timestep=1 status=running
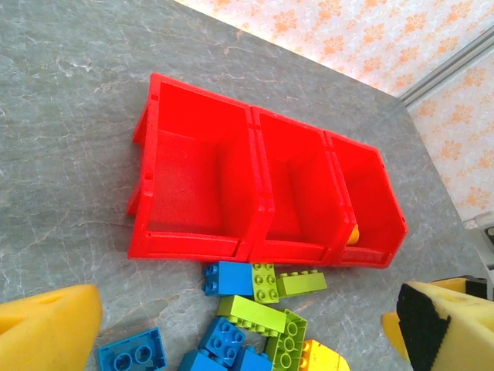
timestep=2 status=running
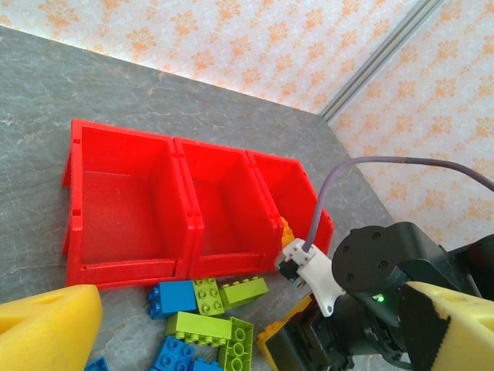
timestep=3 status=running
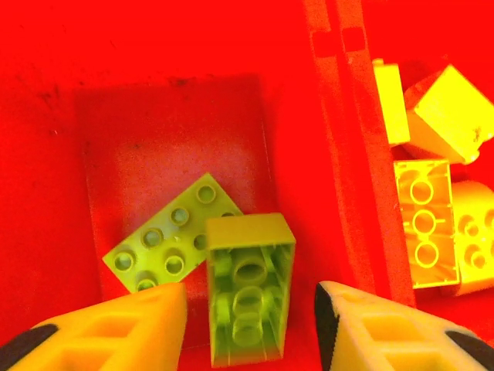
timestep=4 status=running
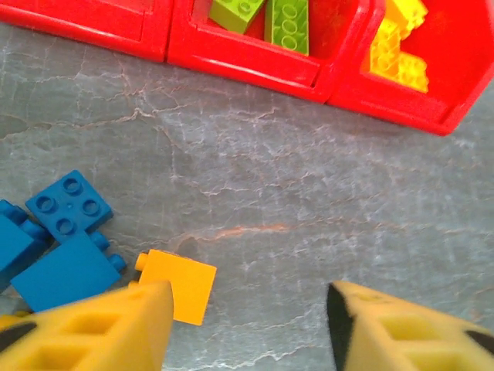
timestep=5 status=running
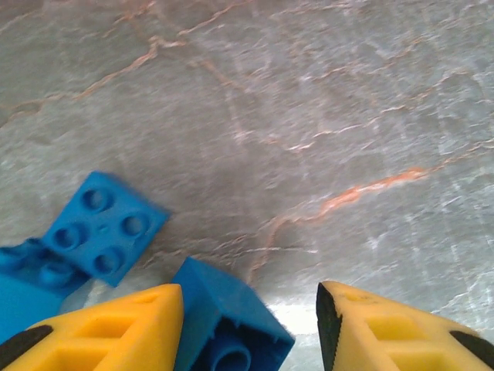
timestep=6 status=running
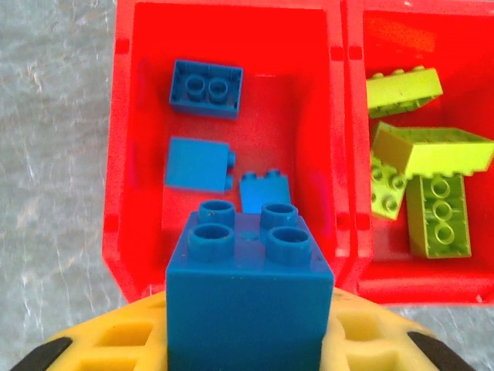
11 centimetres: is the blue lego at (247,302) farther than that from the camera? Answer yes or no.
No.

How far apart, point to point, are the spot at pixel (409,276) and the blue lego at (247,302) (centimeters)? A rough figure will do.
17 centimetres.

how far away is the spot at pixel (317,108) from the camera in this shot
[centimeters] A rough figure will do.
18 centimetres.

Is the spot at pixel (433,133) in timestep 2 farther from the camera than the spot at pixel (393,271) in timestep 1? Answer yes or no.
Yes.

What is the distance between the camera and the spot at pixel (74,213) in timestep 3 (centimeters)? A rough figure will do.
14 centimetres.

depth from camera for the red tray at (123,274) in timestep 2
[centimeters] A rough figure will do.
30 centimetres.

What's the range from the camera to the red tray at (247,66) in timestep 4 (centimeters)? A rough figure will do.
21 centimetres.

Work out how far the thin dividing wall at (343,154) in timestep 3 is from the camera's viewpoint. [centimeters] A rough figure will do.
10 centimetres.

